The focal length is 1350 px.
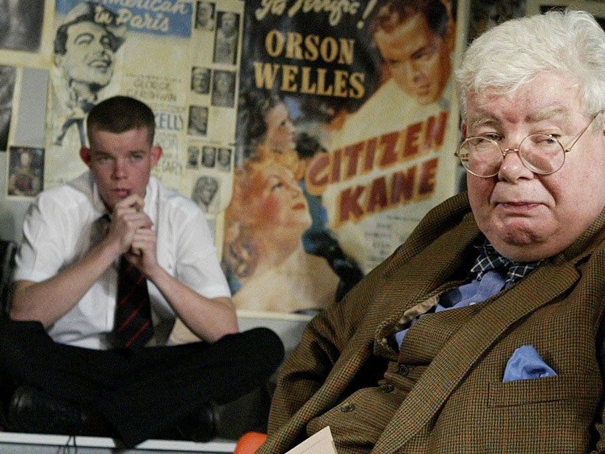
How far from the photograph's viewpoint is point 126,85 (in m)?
4.12

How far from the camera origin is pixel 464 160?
7.12 ft

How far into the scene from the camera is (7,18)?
4043 millimetres

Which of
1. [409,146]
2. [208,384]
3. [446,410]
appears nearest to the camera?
[446,410]

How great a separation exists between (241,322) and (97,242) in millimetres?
527

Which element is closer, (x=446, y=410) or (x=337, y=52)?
(x=446, y=410)

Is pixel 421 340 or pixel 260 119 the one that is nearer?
pixel 421 340

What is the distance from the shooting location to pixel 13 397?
11.6 feet

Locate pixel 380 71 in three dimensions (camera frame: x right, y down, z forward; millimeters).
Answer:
(248, -497, 4318)

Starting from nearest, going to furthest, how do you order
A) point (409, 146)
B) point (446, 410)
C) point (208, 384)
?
point (446, 410), point (208, 384), point (409, 146)

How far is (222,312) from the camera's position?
152 inches

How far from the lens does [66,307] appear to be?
3.74 metres

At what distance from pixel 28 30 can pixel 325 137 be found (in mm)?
953

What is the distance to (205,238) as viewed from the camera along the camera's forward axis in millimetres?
3996

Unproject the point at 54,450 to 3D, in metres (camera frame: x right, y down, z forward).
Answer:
(-0.64, 0.58, 3.52)

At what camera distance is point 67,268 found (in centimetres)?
388

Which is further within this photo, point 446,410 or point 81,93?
point 81,93

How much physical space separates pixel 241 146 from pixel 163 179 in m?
0.26

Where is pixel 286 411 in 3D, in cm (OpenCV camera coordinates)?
(-3, 34, 246)

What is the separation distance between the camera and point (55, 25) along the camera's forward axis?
4.07m

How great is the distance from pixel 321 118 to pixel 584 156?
7.31 feet

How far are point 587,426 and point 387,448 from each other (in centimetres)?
29

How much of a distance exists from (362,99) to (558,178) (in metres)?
2.28
